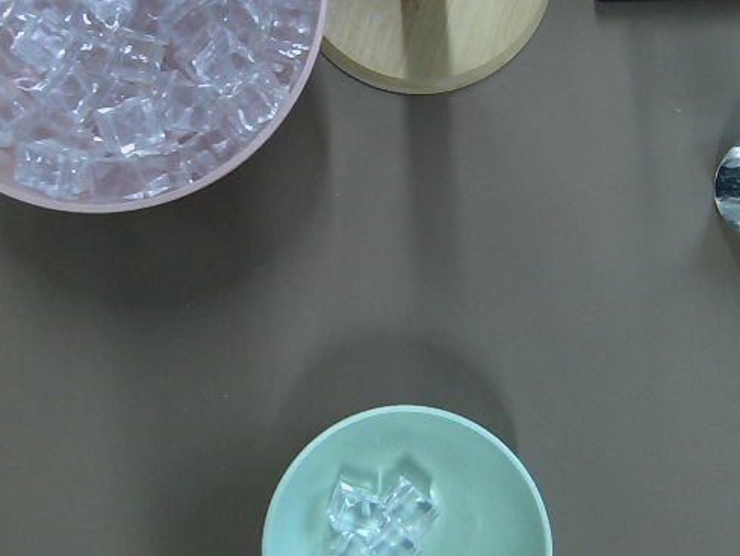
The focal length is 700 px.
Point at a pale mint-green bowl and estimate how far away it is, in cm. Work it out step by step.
Position in the image: (488, 552)
Endpoints: (270, 506), (544, 506)
Apparent span = 544 - 270 = 274 px
Real span: about 13.1 cm
Distance from the camera = focal length * real span / apparent span = 700 * 13.1 / 274 = 33.5 cm
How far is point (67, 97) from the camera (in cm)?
34.7
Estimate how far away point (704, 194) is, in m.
0.392
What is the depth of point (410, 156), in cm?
39.6
